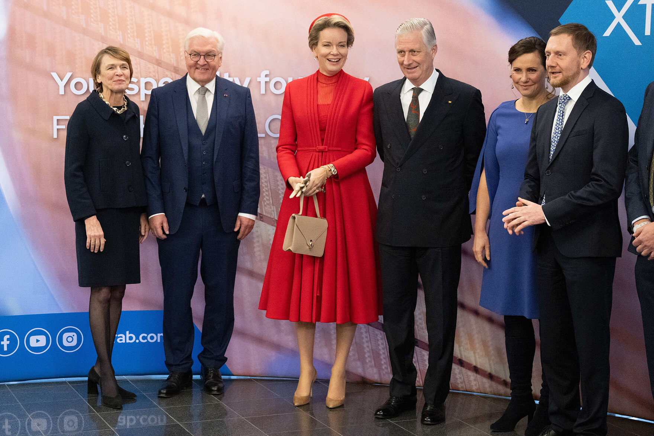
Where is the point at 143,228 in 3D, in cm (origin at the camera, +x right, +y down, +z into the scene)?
(-106, 6, 372)

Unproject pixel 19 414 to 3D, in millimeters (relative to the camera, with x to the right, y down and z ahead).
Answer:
(-1628, 1040, 3416)

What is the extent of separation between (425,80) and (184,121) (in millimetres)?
1369

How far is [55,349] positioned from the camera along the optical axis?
13.5 feet

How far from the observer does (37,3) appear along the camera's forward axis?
4043 mm

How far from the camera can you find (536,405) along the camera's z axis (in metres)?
3.63

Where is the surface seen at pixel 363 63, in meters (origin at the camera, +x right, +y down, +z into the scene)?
(0.23, -0.97, 4.04)

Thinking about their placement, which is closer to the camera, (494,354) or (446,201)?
(446,201)

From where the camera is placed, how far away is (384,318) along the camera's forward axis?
338 centimetres

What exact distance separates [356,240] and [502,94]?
4.31 ft

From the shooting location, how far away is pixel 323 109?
11.1ft

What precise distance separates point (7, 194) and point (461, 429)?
308cm

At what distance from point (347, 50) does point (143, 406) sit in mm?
2205

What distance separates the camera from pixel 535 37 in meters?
3.11

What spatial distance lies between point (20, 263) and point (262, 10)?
2.23 meters

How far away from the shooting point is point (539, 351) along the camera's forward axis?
3.87 meters

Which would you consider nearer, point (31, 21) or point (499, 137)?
point (499, 137)

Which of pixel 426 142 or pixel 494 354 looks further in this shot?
pixel 494 354

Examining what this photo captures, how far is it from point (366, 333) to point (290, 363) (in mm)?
539

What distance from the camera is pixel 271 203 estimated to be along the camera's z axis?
421cm

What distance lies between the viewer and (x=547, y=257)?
292cm
